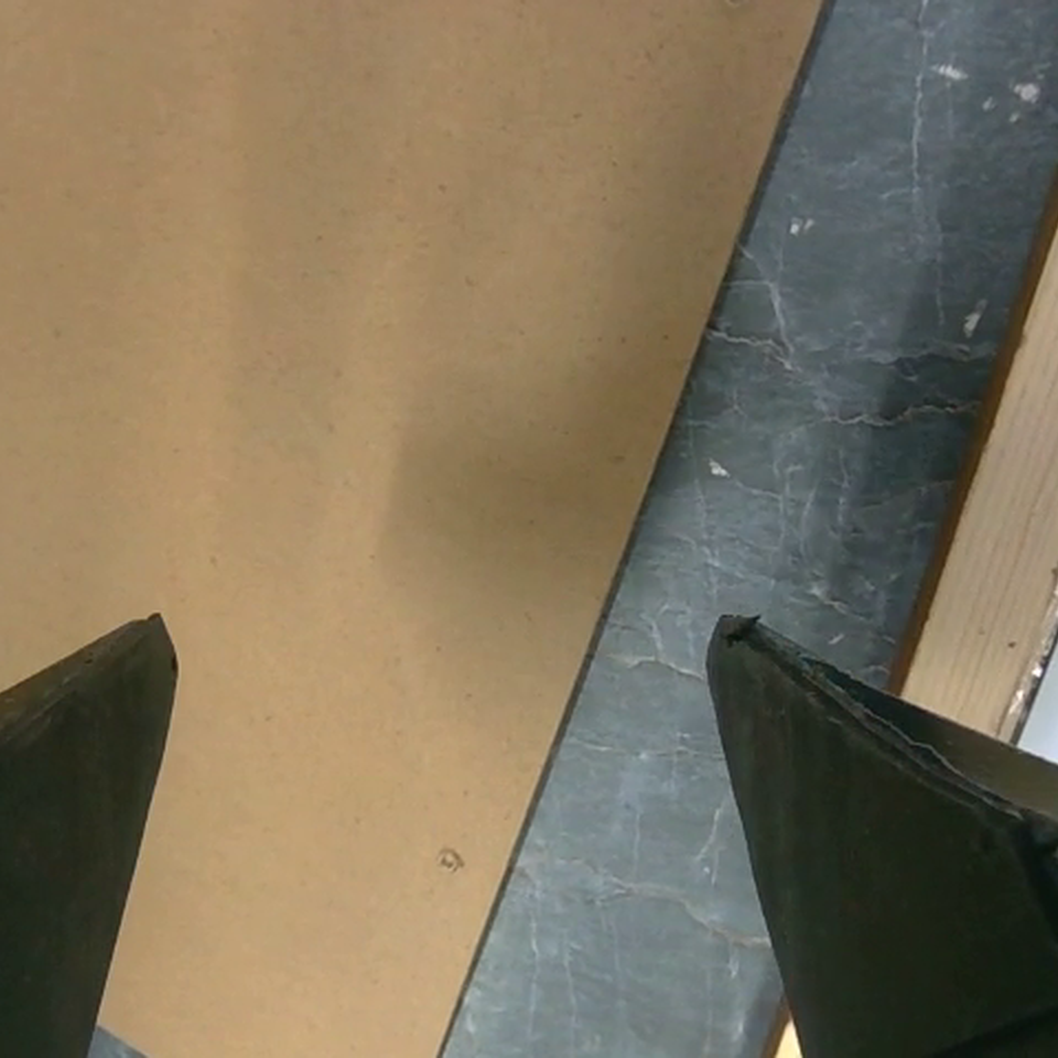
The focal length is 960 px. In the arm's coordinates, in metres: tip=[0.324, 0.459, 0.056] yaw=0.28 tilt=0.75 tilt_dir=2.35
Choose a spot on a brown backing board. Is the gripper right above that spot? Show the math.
Brown backing board: at (170, 307)
Where the gripper would land: (533, 567)
Error right in the image ~ -0.083 m
Error up in the image ~ 0.050 m
Image right, in the arm's axes = (cos(yaw), sin(yaw)) = (cos(0.28), sin(0.28)) = (0.961, 0.276)
Image up, in the arm's axes = (-sin(yaw), cos(yaw)) = (-0.276, 0.961)
Move = error right * image right + error up * image up = -0.083 * (0.961, 0.276) + 0.050 * (-0.276, 0.961) = (-0.094, 0.025) m
Target = tip + move = (0.324, 0.459) + (-0.094, 0.025) = (0.230, 0.484) m
Length of the move = sqrt((-0.094)**2 + 0.025**2) = 0.097 m
Lined up (within 0.02 m)? 0.097 >= 0.02, so no
